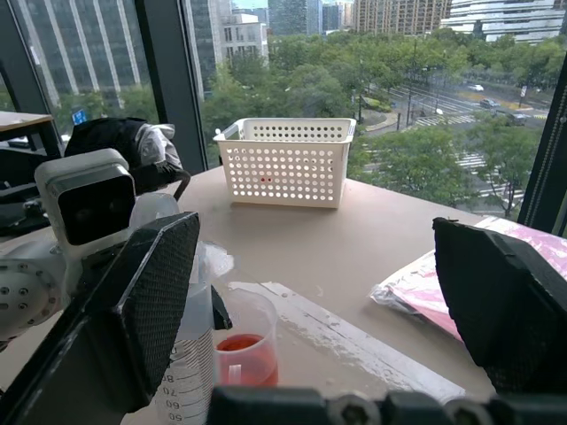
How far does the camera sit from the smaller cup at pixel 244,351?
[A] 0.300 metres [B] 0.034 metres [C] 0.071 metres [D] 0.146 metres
[A]
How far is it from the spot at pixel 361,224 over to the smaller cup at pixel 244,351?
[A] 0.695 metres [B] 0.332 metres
[B]
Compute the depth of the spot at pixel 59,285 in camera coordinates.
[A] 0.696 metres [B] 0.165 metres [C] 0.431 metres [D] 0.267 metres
[D]
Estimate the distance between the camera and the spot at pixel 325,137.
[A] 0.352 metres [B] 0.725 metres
[B]
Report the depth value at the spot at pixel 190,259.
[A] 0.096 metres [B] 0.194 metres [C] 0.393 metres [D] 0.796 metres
[A]
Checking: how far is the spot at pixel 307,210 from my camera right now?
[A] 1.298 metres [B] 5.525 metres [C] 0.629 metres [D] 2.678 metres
[C]
